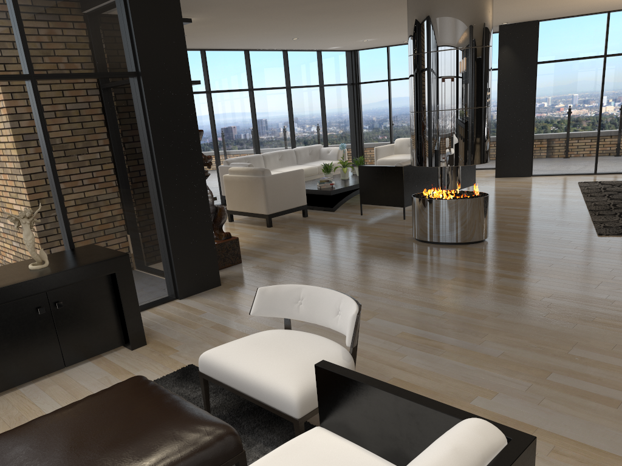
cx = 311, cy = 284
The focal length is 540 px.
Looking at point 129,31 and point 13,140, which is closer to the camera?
point 13,140

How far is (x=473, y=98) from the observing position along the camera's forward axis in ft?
18.4

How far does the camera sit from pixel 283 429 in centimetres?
289

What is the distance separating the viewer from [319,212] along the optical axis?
8672mm

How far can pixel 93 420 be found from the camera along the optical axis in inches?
88.8

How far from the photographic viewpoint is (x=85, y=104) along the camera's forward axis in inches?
170

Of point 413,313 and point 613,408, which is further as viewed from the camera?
point 413,313

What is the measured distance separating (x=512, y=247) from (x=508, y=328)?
2239 mm

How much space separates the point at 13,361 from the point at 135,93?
7.96 ft

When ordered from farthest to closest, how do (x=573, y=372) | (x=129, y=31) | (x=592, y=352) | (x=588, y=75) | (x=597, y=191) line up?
(x=588, y=75)
(x=597, y=191)
(x=129, y=31)
(x=592, y=352)
(x=573, y=372)

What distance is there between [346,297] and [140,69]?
9.65ft

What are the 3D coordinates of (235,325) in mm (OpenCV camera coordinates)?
(-615, 338, 4397)

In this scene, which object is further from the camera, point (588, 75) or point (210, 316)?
point (588, 75)

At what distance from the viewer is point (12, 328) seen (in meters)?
3.54

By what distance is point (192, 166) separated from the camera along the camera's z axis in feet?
16.3

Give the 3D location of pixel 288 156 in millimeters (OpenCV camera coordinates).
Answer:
(-455, -2548, 10708)

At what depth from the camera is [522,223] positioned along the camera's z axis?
6.85 metres

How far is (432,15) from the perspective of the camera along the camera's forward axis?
5.47 m

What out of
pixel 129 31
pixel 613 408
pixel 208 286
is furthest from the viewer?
pixel 208 286

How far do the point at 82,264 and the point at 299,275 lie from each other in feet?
7.67

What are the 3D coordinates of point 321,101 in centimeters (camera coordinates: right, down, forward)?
(23, -397, 1163)

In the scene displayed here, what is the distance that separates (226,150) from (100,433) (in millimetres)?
8551

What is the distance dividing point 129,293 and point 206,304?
1035 millimetres
